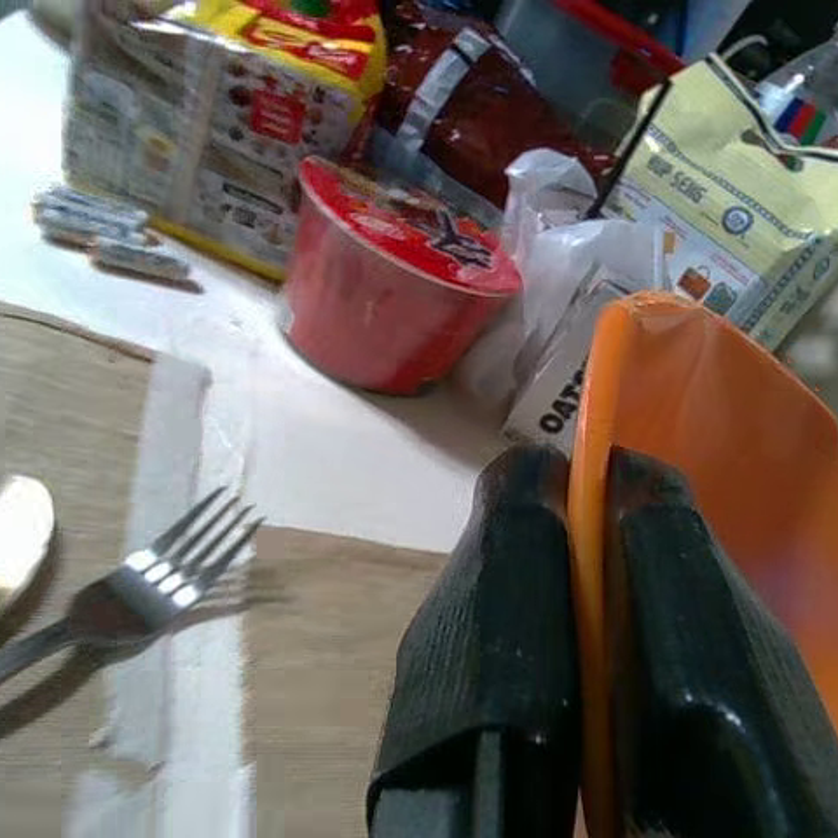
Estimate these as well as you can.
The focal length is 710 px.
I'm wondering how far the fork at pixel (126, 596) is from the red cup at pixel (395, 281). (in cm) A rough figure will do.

The distance is about 17 centimeters.

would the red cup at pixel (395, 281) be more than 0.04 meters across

yes

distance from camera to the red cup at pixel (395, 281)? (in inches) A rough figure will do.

Close to 12 inches.

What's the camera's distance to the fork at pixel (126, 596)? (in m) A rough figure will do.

0.21 meters, roughly.

